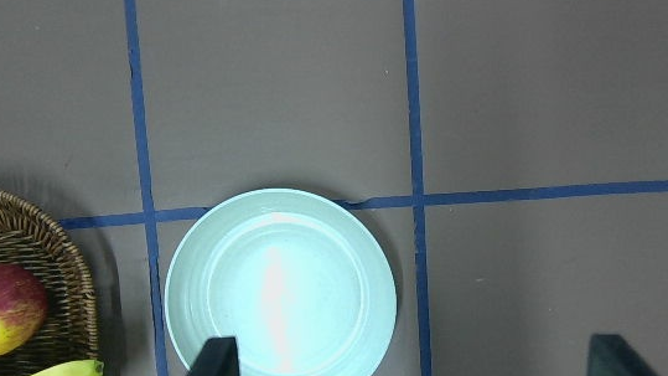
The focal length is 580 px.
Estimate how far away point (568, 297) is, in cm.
51.2
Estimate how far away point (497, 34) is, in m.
0.495
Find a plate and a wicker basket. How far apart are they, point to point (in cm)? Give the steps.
Plate: at (279, 271), depth ≈ 51.0 cm
Wicker basket: at (6, 231), depth ≈ 50.5 cm
Difference in the image plane ≈ 24.0 cm
Depth difference = 51.0 − 50.5 = 0.5 cm
Distance = √(difference in the image plane² + depth difference²) = √(24.0² + 0.5²) = 24.0 cm
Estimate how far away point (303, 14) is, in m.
0.497
